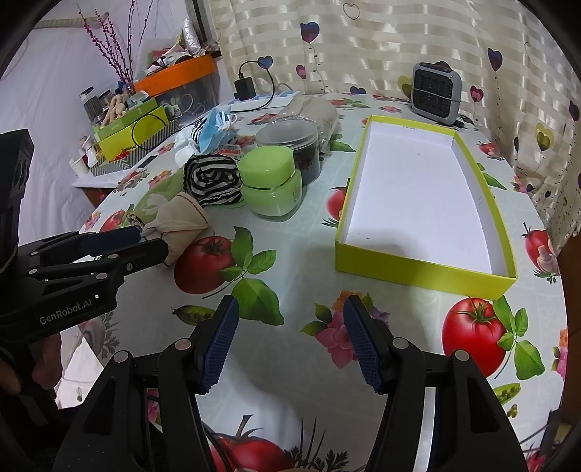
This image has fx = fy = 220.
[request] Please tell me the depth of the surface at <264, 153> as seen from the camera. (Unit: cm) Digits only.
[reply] 19.3
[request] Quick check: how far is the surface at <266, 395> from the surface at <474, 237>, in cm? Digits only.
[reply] 22.6
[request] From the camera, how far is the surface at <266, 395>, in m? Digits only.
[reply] 0.119
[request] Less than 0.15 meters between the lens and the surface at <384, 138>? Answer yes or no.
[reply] no
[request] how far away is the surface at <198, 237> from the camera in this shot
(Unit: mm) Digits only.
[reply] 224
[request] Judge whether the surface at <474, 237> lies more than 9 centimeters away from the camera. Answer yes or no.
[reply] yes
